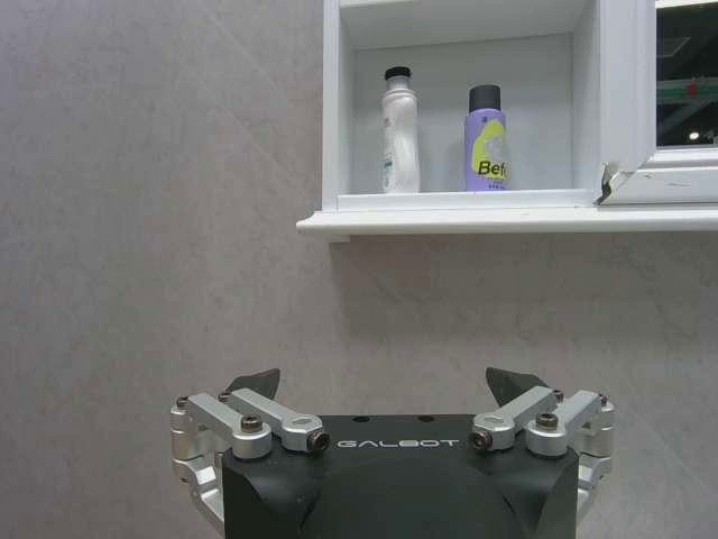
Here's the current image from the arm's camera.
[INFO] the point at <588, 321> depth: 51.5 cm
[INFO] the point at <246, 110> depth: 59.9 cm
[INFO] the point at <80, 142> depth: 64.7 cm
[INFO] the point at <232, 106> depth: 60.3 cm
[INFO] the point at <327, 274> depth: 57.5 cm
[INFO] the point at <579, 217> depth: 41.1 cm
